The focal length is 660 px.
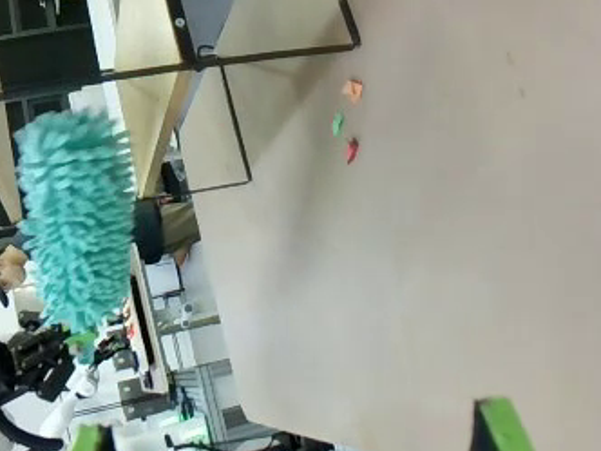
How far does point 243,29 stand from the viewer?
0.822 metres

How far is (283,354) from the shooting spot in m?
0.936

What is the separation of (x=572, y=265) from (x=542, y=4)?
0.152 m

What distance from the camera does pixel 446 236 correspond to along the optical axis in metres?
0.489

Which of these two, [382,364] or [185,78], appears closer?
[185,78]

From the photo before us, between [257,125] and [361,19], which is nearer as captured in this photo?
[361,19]

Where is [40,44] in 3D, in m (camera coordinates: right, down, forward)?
(-2.440, -1.751, 5.690)

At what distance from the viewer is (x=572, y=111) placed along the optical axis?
0.344 metres

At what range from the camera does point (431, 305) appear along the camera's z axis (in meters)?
0.528

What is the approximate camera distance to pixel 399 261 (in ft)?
1.857

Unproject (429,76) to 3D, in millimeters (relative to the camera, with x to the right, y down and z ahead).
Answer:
(97, -109, 467)

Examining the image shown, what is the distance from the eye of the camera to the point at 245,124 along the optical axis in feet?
2.913

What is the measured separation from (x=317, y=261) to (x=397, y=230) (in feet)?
0.646

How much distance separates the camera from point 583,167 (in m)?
0.345

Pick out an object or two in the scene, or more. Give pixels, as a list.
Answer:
- shelf [145, 8]

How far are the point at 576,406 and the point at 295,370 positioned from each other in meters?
0.552

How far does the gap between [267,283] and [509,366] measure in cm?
54.2
